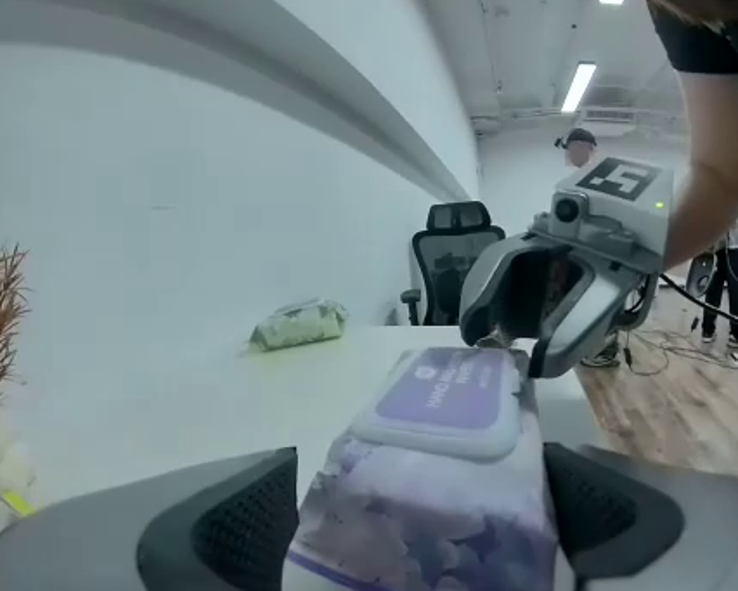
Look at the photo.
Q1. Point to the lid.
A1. <446, 394>

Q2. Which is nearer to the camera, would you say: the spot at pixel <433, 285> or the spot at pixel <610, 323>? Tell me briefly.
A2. It looks like the spot at pixel <610, 323> is nearer.

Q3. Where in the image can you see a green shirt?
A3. This image doesn't seem to have a green shirt in it.

